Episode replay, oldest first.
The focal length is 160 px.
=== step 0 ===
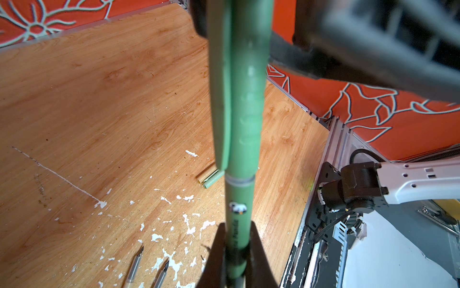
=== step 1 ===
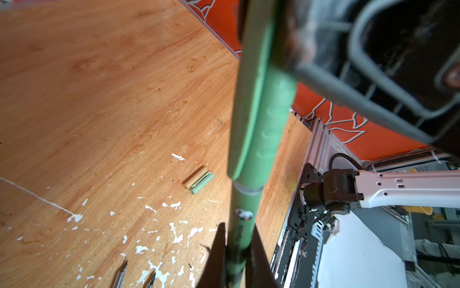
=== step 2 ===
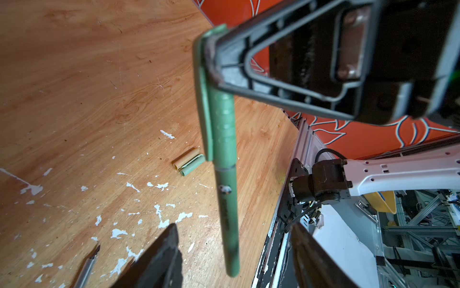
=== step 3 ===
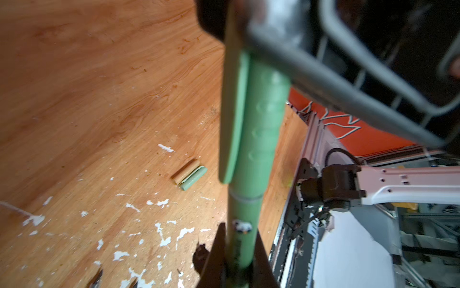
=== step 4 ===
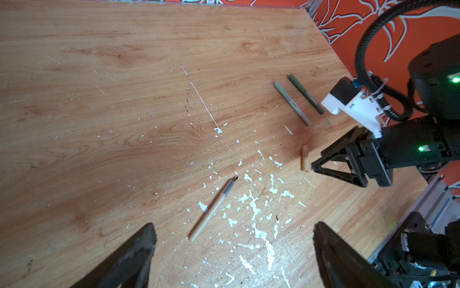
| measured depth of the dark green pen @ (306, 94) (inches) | 17.8 |
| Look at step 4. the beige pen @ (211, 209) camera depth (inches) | 10.7 |
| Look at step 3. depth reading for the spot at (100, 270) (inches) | 8.4 |
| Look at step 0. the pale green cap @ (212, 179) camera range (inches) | 13.7 |
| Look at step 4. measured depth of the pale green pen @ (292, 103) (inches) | 16.6 |
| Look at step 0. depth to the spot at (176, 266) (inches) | 10.9 |
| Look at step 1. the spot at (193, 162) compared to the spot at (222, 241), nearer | spot at (222, 241) |
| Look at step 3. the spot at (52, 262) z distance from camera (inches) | 7.7 |
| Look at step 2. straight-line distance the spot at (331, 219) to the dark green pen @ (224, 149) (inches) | 23.4 |
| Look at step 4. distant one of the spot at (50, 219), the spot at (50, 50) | spot at (50, 50) |
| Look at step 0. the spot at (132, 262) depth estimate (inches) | 10.2 |
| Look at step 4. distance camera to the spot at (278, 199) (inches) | 12.7 |
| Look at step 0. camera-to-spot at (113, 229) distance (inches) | 10.6 |
